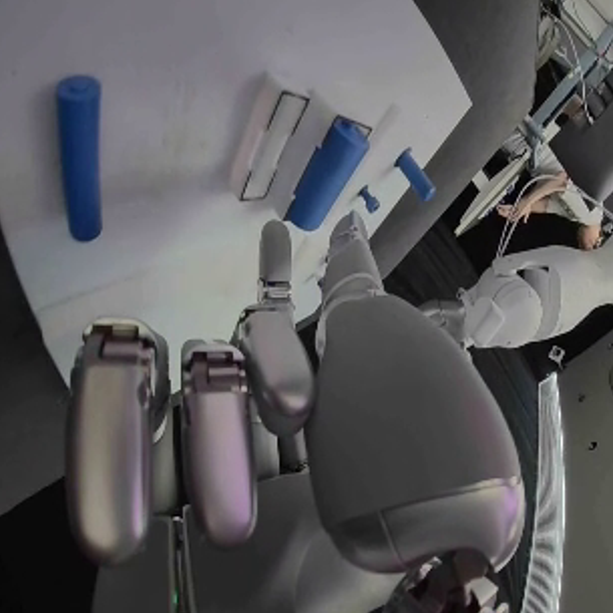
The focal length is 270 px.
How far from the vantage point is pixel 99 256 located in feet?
0.379

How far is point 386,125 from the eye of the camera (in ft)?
0.633

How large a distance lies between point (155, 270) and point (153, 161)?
0.217ft

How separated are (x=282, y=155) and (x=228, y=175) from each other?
3.1cm

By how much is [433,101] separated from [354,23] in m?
0.139

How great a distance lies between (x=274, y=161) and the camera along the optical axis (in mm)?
138

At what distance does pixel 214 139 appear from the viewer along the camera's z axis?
117mm

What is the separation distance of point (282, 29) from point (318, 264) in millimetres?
236

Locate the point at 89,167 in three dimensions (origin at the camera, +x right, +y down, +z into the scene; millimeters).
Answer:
(-74, -38, 71)

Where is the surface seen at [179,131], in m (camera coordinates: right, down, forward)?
(-0.056, -0.061, 0.102)

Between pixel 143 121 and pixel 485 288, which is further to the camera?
pixel 485 288

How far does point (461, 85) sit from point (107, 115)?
0.957 feet

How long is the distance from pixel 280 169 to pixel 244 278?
0.358 feet

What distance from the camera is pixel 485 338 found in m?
0.316

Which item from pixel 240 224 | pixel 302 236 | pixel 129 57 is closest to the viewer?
pixel 129 57

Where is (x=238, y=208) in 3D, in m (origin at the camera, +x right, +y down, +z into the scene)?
(-0.044, -0.050, 0.166)

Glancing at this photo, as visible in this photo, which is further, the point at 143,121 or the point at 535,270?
the point at 535,270

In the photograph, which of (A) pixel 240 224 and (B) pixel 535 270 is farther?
(B) pixel 535 270

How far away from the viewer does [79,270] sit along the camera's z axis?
0.364ft

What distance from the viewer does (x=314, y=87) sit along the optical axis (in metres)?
0.129

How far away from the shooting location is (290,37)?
0.098 m

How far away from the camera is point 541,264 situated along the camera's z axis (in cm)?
30.1

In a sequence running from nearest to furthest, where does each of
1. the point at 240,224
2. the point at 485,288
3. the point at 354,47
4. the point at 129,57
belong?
the point at 129,57
the point at 354,47
the point at 240,224
the point at 485,288
